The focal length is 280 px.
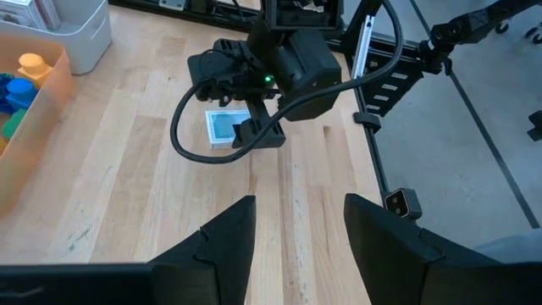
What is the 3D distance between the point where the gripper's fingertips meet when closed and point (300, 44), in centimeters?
18.6

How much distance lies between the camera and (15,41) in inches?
15.14

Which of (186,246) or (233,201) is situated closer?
(186,246)

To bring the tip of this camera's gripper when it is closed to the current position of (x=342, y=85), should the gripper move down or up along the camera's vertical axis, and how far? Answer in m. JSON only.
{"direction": "up", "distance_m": 0.085}

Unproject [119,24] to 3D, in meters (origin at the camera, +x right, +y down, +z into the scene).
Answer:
(-0.304, -0.259, 0.539)

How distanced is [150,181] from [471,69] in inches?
127.07

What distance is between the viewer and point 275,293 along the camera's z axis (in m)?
0.348

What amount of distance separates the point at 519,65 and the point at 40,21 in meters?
4.064

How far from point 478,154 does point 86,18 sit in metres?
2.369

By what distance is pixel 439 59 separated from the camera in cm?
70.1

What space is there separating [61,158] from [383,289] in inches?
17.18

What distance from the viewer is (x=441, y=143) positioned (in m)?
1.937

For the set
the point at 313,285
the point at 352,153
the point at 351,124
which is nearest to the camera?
the point at 313,285

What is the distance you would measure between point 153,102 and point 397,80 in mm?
615

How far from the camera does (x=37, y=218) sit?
1.071 ft

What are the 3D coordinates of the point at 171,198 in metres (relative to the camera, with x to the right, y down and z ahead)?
(-0.141, 0.060, 0.381)

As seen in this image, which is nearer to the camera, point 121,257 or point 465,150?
point 121,257

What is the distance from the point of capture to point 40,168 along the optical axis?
14.09 inches

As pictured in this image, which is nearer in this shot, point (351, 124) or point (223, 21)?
point (351, 124)

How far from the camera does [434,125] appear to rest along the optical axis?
6.641 feet

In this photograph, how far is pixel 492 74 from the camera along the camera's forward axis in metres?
2.714

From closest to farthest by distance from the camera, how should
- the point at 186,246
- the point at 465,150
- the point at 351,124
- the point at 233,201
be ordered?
1. the point at 186,246
2. the point at 233,201
3. the point at 351,124
4. the point at 465,150

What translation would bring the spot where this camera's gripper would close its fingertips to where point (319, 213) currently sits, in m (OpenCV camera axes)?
(0.062, 0.070, 0.317)

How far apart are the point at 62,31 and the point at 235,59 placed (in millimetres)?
386

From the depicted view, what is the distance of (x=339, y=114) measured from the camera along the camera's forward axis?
0.559 meters

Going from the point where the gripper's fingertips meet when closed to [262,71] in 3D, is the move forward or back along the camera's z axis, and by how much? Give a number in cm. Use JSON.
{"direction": "forward", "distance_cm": 20.6}

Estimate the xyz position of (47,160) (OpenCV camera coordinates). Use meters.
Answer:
(-0.304, 0.007, 0.365)
